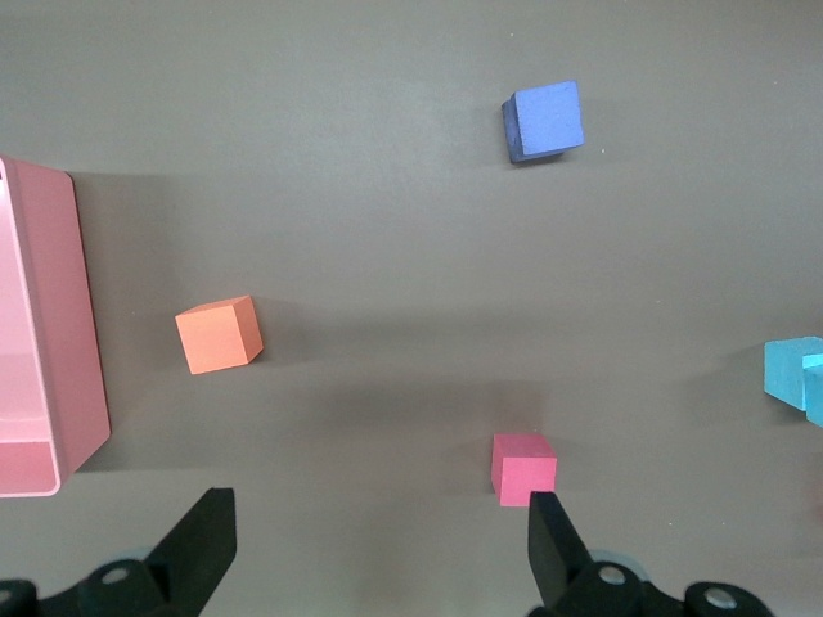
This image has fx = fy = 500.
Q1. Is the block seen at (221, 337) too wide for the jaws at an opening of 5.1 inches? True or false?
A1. False

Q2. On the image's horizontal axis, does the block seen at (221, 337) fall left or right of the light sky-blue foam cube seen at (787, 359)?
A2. Left

